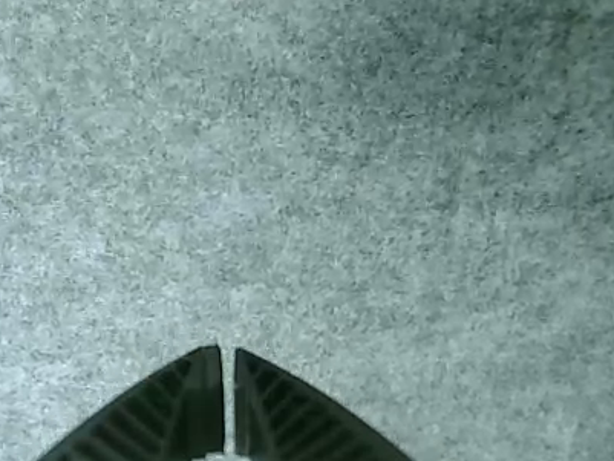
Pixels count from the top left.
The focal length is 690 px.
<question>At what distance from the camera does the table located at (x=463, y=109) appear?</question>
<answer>About 8.0 inches.</answer>
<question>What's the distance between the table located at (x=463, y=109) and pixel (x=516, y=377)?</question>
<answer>About 3.4 inches.</answer>
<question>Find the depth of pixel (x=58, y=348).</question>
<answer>About 8.9 inches.</answer>
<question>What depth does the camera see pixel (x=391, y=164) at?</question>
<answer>About 8.2 inches.</answer>
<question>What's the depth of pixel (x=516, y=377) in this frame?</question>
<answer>About 8.8 inches.</answer>
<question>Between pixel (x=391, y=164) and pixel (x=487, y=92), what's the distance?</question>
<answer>About 1.3 inches.</answer>
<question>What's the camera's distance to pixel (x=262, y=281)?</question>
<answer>About 8.6 inches.</answer>
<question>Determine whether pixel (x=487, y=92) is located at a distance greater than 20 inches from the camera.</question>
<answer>No.</answer>
